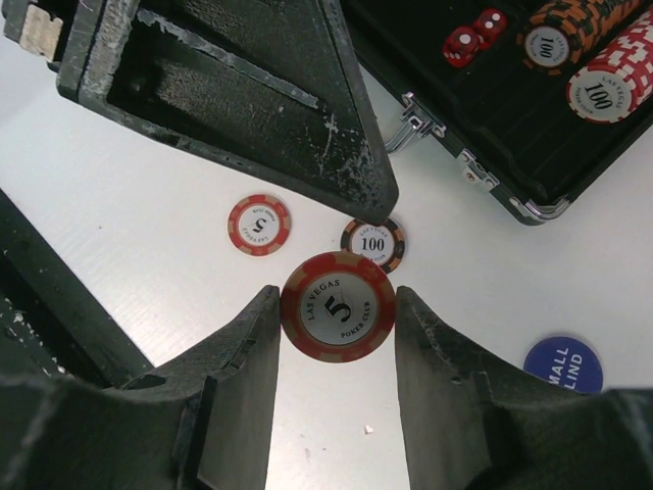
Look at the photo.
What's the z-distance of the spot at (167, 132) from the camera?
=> About 4.2 in.
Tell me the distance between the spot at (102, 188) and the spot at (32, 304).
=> About 3.5 in.
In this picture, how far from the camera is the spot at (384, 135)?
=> About 11.5 in.
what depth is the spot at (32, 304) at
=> About 11.5 in.
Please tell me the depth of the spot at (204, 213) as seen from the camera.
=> About 11.5 in.
